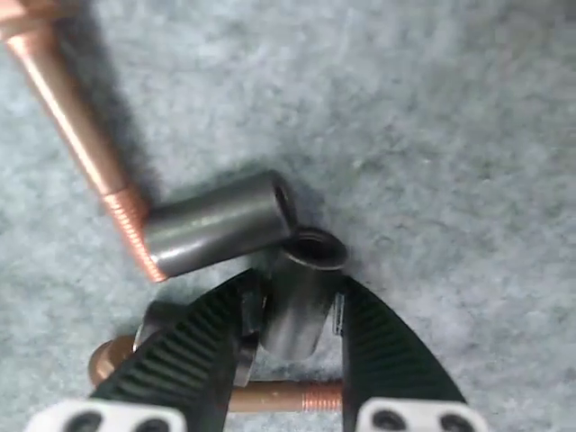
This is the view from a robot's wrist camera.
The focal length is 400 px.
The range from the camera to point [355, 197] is 107 mm.
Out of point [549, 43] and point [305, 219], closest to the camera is point [549, 43].
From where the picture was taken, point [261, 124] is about 98 mm away.
